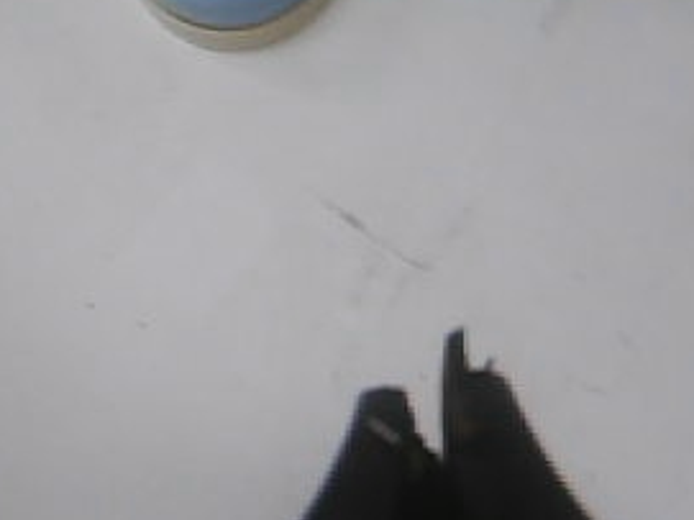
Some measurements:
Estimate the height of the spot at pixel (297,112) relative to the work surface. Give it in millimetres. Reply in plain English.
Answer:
Measured up from the work surface, the spot at pixel (297,112) is at 0 millimeters.
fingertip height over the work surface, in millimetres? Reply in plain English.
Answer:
The fingertips are 218 millimeters off the work surface.
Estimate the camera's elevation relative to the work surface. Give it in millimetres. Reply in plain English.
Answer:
The lens's height over the work surface is 339 millimeters.
